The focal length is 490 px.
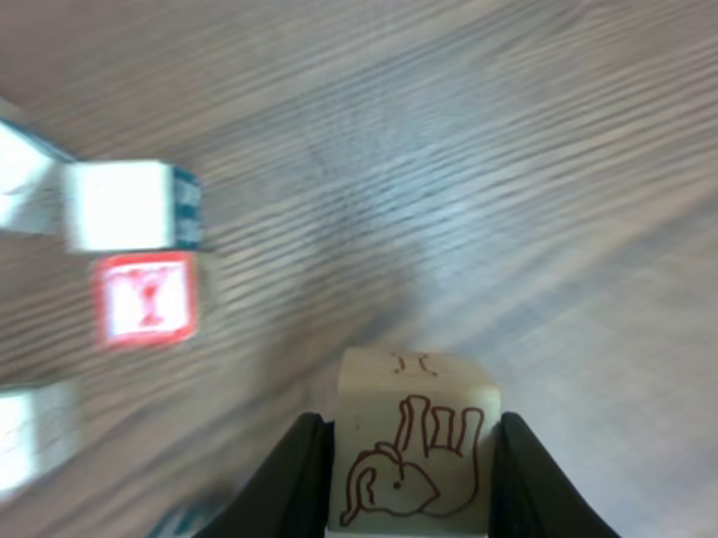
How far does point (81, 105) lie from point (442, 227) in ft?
0.546

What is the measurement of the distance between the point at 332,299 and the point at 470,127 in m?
0.097

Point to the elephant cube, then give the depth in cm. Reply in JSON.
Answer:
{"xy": [413, 450], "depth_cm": 8.2}

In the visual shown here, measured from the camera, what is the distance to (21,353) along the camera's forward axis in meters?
0.220

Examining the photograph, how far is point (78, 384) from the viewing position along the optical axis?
212 mm

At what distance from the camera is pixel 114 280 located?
18.7 centimetres

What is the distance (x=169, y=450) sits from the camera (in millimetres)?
216

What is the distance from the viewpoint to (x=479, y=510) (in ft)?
0.218

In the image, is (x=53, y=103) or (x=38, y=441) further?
(x=53, y=103)

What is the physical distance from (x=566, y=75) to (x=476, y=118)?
1.78 inches

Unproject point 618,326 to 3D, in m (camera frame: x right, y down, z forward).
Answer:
(0.115, 0.026, 0.206)

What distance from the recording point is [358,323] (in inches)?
8.36

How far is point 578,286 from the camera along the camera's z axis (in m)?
0.208

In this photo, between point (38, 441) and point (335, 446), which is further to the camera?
point (38, 441)

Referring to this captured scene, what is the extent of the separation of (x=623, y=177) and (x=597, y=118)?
28 mm

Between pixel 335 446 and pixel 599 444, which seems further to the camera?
pixel 599 444

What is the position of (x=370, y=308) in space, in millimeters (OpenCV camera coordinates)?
(5, 17, 212)

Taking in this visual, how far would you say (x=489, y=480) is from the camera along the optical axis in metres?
0.068
